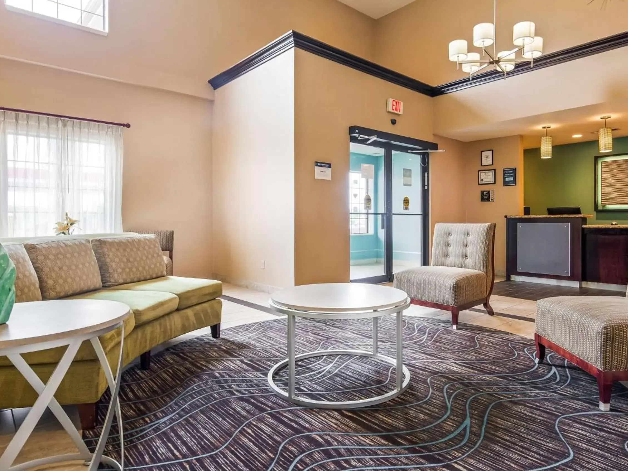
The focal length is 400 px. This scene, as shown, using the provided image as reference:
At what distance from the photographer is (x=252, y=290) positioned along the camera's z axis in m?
5.41

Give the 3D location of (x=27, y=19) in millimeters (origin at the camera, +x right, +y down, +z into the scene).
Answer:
(-3231, -2454, 4885)

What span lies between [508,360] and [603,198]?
19.7 feet

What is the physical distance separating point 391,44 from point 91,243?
22.5 ft

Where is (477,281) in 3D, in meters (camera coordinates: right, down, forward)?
(1.54, 0.43, 3.63)

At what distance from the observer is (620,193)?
6623 millimetres

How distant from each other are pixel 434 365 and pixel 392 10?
24.5 ft

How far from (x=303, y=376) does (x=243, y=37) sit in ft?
18.7

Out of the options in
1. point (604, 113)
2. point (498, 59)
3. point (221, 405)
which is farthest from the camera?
point (604, 113)

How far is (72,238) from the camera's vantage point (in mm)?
3127

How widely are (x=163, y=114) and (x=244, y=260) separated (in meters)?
2.40

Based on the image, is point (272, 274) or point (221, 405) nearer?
point (221, 405)

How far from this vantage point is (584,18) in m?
4.94

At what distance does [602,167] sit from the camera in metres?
6.81

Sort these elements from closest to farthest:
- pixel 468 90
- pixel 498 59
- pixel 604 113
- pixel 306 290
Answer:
pixel 306 290, pixel 498 59, pixel 604 113, pixel 468 90

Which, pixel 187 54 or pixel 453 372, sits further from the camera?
pixel 187 54

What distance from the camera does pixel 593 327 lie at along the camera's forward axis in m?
1.90

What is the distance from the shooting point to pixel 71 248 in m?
2.90

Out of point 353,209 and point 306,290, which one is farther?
point 353,209

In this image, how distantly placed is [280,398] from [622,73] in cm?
505

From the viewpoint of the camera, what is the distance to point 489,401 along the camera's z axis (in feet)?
6.64

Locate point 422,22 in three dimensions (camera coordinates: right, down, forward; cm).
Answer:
(199, -388, 714)

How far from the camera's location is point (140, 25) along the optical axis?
5.57m
